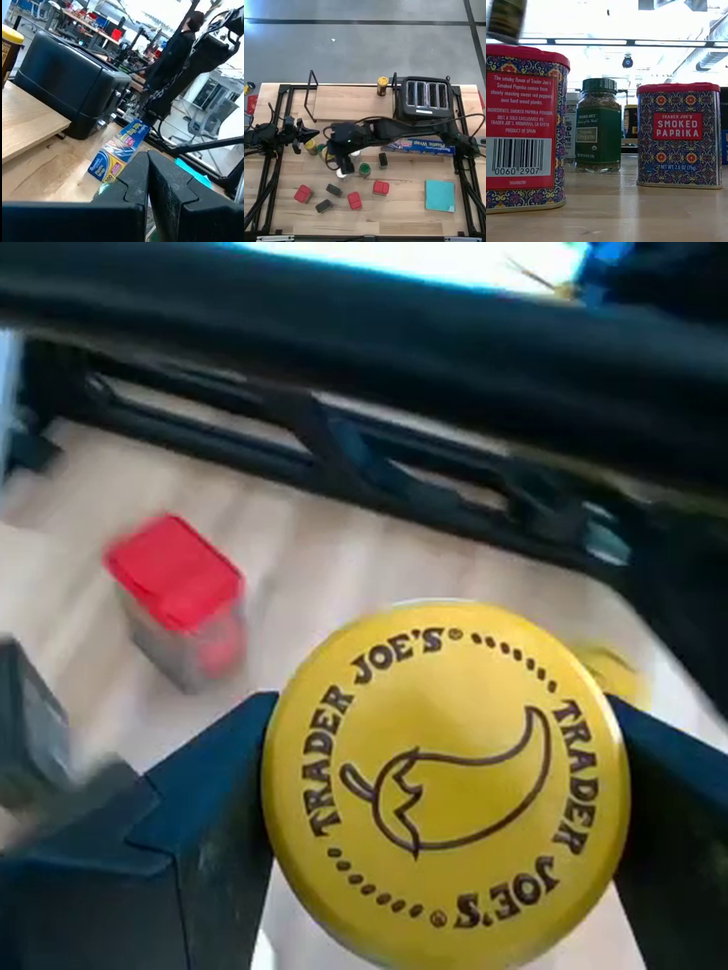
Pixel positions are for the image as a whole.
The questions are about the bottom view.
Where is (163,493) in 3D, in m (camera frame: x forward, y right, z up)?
(0.460, -0.141, 0.079)

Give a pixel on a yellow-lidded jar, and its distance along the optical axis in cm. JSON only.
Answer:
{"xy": [445, 787], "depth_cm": 7.7}

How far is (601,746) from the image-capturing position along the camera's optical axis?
0.080 metres

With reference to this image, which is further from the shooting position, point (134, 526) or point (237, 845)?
point (134, 526)

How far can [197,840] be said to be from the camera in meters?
0.063

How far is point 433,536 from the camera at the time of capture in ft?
1.553

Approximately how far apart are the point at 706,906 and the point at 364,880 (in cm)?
3.7

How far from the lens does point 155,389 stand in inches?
19.80

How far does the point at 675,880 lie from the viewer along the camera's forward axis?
7.5cm

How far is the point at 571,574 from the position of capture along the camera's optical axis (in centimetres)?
47.1

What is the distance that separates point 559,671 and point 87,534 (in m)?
0.412

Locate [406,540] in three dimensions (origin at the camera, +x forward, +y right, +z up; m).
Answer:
(0.468, 0.031, 0.047)

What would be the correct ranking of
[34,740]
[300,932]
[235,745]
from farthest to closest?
[300,932] > [34,740] > [235,745]

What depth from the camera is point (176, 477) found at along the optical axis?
1.540 ft

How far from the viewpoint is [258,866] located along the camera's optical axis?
85 millimetres

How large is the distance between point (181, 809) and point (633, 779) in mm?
56

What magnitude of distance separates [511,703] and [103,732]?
1.095 feet

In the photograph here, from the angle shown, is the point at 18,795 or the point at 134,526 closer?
the point at 18,795
